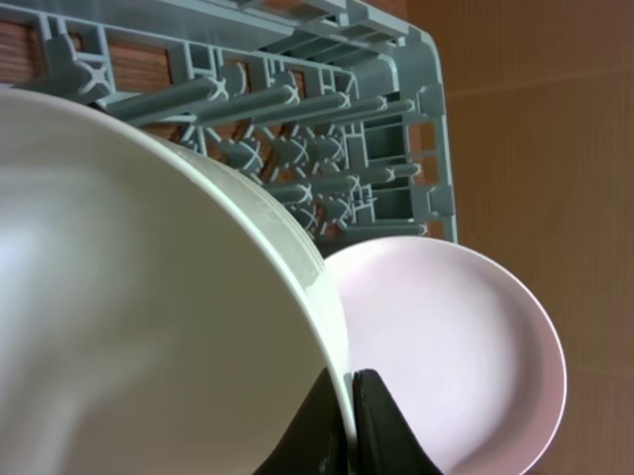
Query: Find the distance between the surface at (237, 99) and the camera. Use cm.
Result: Maybe 25.3 cm.
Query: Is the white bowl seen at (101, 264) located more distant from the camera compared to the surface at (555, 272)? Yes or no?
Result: no
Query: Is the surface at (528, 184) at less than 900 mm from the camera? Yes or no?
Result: yes
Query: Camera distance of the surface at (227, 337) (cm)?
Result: That's 13.8 cm.
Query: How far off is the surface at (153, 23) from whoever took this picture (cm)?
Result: Approximately 23.4 cm.
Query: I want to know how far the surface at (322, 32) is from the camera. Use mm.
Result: I'd say 298 mm.
